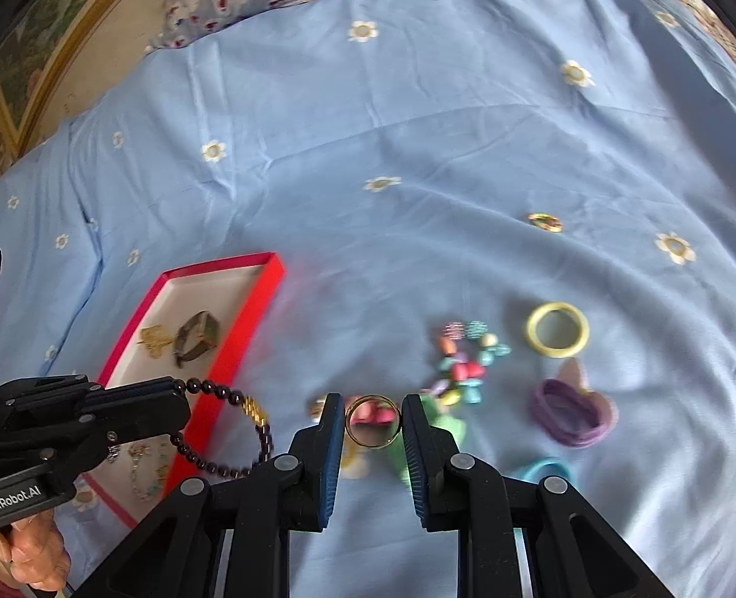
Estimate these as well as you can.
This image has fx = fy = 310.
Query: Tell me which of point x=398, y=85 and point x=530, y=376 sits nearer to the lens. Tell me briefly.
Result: That's point x=530, y=376.
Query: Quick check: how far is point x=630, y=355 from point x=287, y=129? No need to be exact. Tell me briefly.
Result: approx 52 centimeters
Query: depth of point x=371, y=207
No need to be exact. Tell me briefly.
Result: It's about 33 centimeters away.
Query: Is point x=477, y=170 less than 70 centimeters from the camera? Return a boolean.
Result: True
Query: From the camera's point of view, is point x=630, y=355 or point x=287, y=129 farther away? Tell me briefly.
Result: Point x=287, y=129, by depth.
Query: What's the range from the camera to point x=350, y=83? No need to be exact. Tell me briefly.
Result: Point x=350, y=83 sits about 40 centimeters away.
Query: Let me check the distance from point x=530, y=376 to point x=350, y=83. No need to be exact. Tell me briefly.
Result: Around 47 centimeters, point to point.
